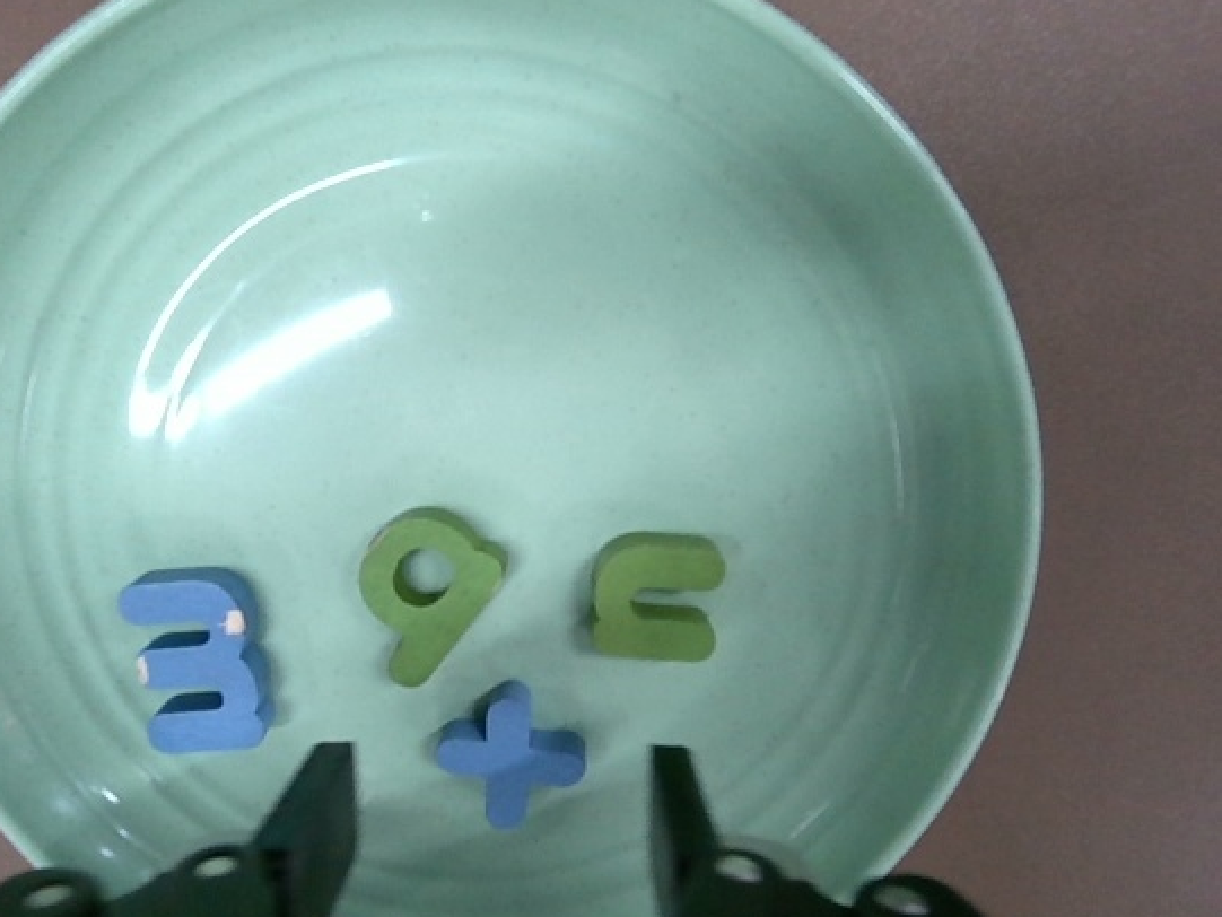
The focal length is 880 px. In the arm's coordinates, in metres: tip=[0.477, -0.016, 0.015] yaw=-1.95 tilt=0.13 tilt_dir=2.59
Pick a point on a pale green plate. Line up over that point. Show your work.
Pale green plate: at (518, 236)
Where the gripper would land: (504, 782)
Error right in the picture ≈ 0.006 m
Error up in the picture ≈ 0.107 m
Picture right, in the arm's axes = (cos(yaw), sin(yaw)) = (cos(-1.95), sin(-1.95)) = (-0.370, -0.929)
Picture up, in the arm's axes = (-sin(yaw), cos(yaw)) = (0.929, -0.370)
Move = error right * picture right + error up * picture up = 0.006 * (-0.370, -0.929) + 0.107 * (0.929, -0.370) = (0.097, -0.045) m
Goal = tip + move = (0.477, -0.016) + (0.097, -0.045) = (0.574, -0.061) m
Distance to move = sqrt(0.097^2 + (-0.045)^2) = 0.107 m
Lined up before moving (within 0.02 m)? 0.107 >= 0.02, so no
